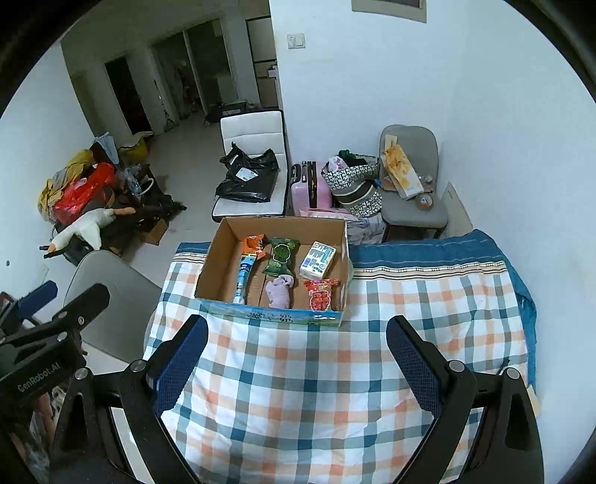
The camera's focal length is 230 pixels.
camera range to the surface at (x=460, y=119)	32 inches.
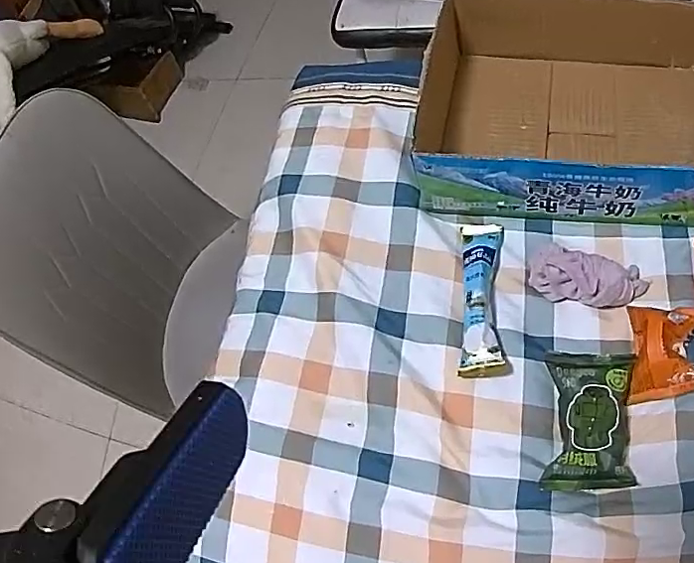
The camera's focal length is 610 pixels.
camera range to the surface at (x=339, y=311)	24 inches.
